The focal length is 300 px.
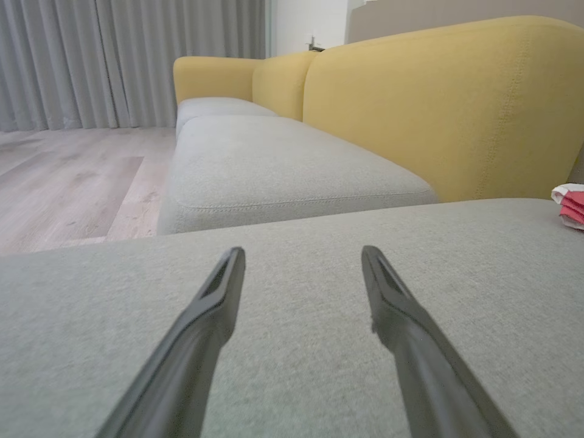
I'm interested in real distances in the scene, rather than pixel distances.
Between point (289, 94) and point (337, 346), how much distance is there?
1648 millimetres

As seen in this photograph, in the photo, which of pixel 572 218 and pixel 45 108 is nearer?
pixel 572 218

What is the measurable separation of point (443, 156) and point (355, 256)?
0.547 meters

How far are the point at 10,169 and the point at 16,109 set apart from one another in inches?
62.44

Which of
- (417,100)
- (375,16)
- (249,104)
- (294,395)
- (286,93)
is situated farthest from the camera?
(249,104)

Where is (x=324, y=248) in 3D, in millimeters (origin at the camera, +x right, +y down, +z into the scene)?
(30, 27, 274)

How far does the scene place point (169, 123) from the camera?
3.232m

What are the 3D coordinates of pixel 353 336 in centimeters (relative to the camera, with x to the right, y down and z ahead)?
(3.6, 7.0, 17.3)

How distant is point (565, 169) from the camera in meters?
0.647

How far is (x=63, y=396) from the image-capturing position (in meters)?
0.137

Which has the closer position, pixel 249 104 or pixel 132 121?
pixel 249 104

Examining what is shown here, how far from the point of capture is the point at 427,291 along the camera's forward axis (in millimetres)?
211

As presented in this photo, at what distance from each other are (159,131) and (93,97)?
27.96 inches

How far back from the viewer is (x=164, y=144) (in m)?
2.428

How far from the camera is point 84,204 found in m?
1.302

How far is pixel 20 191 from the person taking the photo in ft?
4.623

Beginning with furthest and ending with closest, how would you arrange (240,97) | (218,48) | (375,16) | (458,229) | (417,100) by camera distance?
(218,48), (240,97), (375,16), (417,100), (458,229)

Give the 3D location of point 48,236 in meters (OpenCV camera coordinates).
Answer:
(-0.856, 0.061, 1.048)

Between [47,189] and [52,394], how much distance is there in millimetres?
1712

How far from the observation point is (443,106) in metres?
0.677

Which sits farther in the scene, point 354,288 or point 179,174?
point 179,174

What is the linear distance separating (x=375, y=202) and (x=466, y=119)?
28.4 cm

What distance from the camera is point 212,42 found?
10.161 feet
